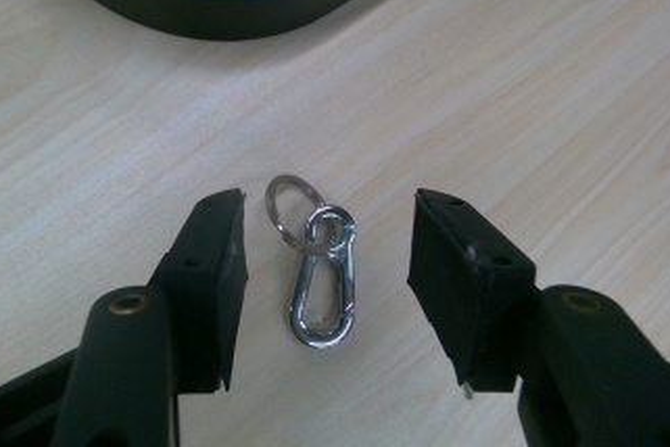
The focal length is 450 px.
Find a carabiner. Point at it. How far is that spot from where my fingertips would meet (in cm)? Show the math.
Where the fingertips would meet: at (324, 226), depth ≈ 11.4 cm
Carabiner: at (330, 214), depth ≈ 15.9 cm
Forward = object depth - fingertip depth = 15.9 - 11.4 = 4.5 cm
Right of the fingertips ≈ 0.6 cm
Down from the fingertips ≈ -0.1 cm
Distance = sqrt(forward^2 + right^2 + down^2) = sqrt(4.5^2 + 0.6^2 + (-0.1)^2) = 4.5 cm
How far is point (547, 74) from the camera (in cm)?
19.1
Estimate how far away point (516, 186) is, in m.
0.182
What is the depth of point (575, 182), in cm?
18.7
